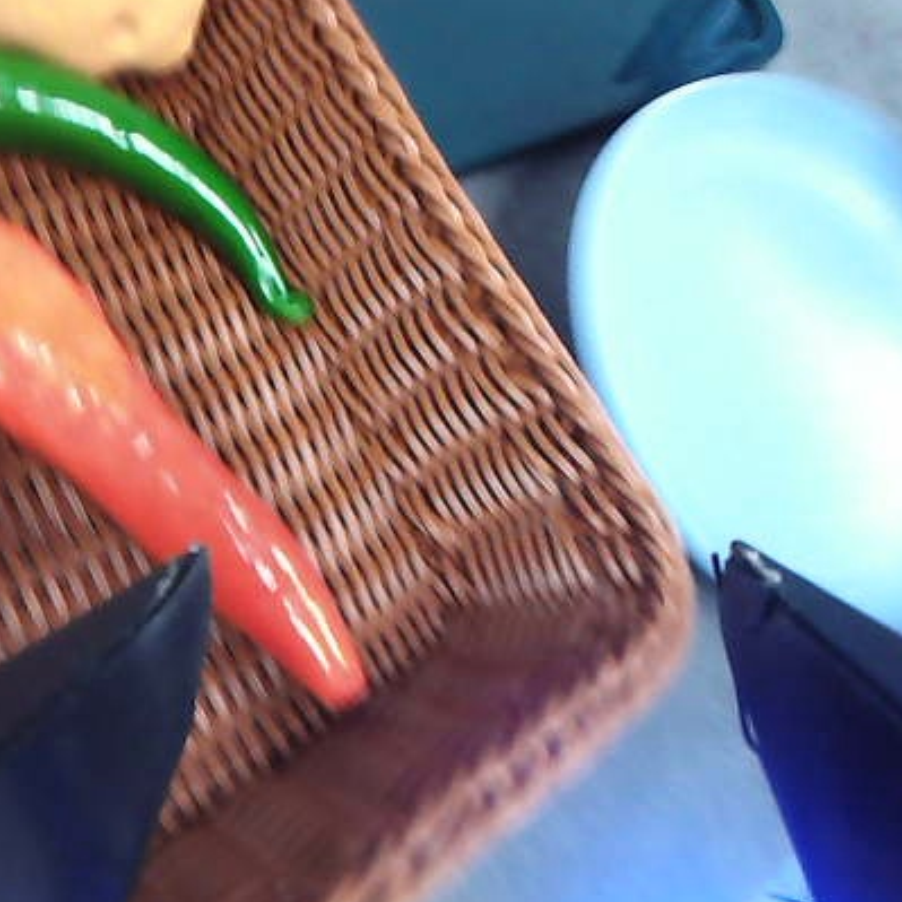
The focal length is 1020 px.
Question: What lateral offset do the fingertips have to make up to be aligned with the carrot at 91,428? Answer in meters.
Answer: 0.085 meters left or so.

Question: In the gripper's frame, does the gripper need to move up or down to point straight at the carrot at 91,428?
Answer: For pointing at the carrot at 91,428, the required vertical shift in the tool frame is down.

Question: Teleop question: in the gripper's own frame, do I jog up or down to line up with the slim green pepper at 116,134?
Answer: Move up.

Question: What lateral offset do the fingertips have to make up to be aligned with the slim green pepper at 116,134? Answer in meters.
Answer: 0.092 meters left or so.

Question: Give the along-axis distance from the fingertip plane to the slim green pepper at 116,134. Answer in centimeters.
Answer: Close to 15.8 centimeters.

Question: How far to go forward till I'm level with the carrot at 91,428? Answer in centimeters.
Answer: 9.7 centimeters.

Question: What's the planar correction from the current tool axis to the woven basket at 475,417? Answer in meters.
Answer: Move the gripper 0.002 meters right and 0.037 meters down.

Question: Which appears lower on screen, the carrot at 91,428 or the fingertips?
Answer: The fingertips are lower in the picture.

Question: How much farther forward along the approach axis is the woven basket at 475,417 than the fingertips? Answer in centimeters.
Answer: 14.1 centimeters along the approach axis.

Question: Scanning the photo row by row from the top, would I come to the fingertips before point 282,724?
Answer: Yes.

